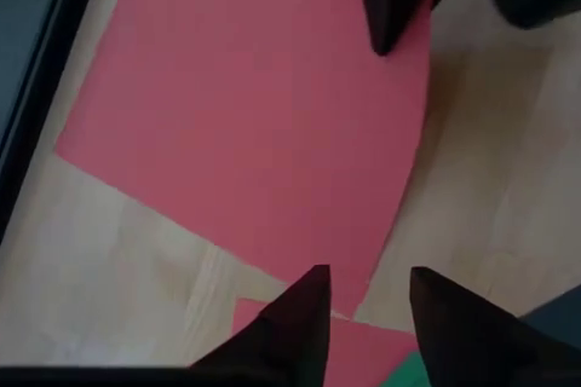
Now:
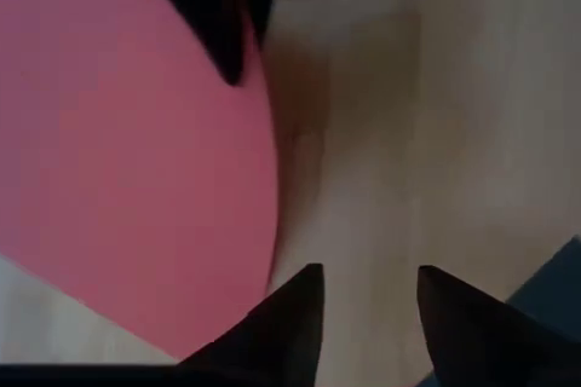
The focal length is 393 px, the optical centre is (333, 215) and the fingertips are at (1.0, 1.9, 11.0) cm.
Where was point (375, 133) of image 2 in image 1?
[486, 143]
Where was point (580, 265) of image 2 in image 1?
out of view
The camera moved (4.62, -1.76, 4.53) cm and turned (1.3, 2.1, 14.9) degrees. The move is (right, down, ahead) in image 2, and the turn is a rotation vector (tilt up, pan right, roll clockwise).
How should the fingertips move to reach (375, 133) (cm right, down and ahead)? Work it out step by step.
In image 1: (486, 143)
Lens distortion: small
Corrected for the turn = (486, 143) rotated by (-1.3, -2.1, -14.9) degrees = (447, 119)
Disparity in x = 447 - 375 = 72 px
Pixels from centre = 447 - 333 = 114 px
Depth = (focal length · move right - pixels from centre · move ahead) / disparity = (393 · 4.62 - 114 · 4.53) / 72 = (1815.66 - 516.42) / 72 = 1299.24 / 72 = 18.0 cm
Right of the camera = (x - centre x) · depth / focal length = (375 - 333) · 18.0 / 393 = 1.9 cm
Down from the camera = (y - centre y) · depth / focal length = (133 - 215) · 18.0 / 393 = -3.8 cm
From the fingertips = (right, down, depth) - fingertips = (1.9, -3.8, 18.0) - (1.0, 1.9, 11.0) = (0.9, -5.7, 7.0) cm
Between the fingers? no
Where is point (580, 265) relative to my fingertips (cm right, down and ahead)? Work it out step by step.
In image 1: out of view, so can't triangulate
Estimated depth ≈ 15.7 cm
Right of the camera = (x - centre x) · depth / focal length = (580 - 333) · 15.7 / 393 = 9.9 cm
Down from the camera = (y - centre y) · depth / focal length = (265 - 215) · 15.7 / 393 = 2.0 cm
From the fingertips = (right, down, depth) - fingertips = (9.9, 2.0, 15.7) - (1.0, 1.9, 11.0) = (8.9, 0.1, 4.7) cm
Between the fingers? no
